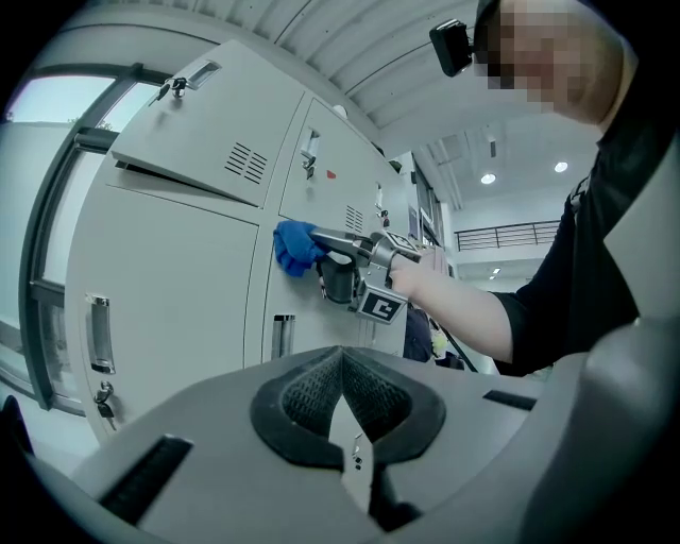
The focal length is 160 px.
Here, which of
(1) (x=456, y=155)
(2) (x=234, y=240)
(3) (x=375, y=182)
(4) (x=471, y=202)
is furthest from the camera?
(4) (x=471, y=202)

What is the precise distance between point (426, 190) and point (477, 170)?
1870mm

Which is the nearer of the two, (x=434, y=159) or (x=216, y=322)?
(x=216, y=322)

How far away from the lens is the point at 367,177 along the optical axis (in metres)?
0.495

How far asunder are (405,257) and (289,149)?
12.96 inches

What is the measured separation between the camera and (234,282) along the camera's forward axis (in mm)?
221

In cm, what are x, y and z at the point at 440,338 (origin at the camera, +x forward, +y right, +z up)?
(101.6, 72.9, -49.6)

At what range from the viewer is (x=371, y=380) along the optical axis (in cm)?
7.6

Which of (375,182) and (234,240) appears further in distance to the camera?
(375,182)

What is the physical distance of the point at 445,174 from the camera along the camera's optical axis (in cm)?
382.0

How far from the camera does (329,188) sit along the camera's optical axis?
37.2 cm

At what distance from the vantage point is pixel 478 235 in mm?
4276

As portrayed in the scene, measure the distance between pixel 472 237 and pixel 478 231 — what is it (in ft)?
1.020

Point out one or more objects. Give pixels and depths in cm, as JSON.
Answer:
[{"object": "cloth", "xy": [294, 245], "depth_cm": 22.6}]

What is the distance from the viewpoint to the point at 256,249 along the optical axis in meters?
0.249

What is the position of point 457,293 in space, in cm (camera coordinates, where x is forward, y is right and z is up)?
(20.6, 17.2, -3.4)

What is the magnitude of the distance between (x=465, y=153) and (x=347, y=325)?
5510 millimetres

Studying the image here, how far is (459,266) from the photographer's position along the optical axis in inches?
185.26
